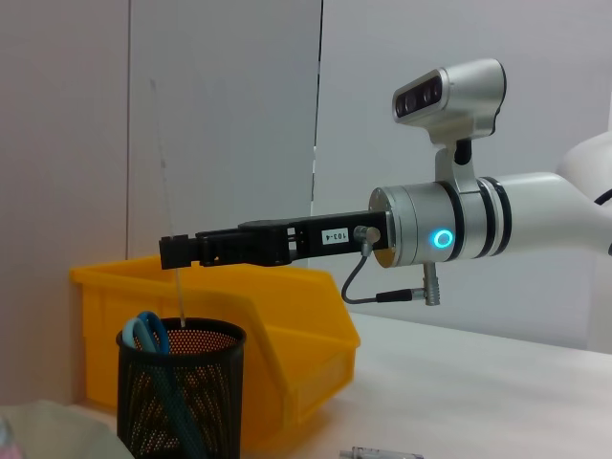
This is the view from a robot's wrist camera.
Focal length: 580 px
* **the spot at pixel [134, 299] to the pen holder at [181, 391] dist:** 15 cm
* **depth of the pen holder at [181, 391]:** 35 cm
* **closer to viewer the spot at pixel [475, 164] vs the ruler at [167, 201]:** The ruler at [167, 201]
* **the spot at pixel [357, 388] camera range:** 58 cm
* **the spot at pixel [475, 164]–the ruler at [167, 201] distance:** 44 cm
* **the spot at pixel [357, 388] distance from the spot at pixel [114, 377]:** 23 cm
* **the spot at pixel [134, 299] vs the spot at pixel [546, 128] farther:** The spot at pixel [546, 128]
